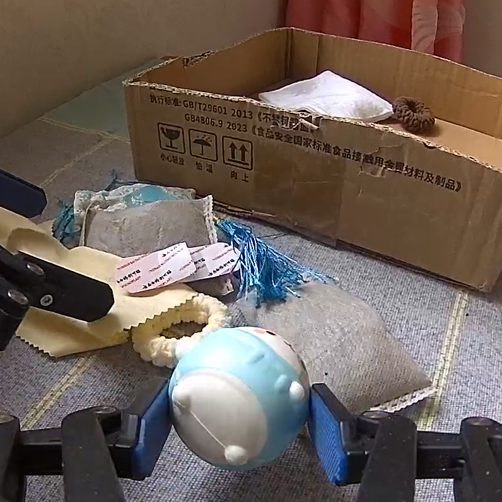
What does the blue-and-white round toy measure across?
Approximately 4.2 cm.
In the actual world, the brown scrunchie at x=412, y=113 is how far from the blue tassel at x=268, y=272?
Approximately 23.9 cm.
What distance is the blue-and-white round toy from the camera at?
Approximately 12.5 cm.
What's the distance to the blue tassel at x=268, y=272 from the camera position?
Approximately 23.5 cm.
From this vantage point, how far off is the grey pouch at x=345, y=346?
Approximately 19.9 cm.
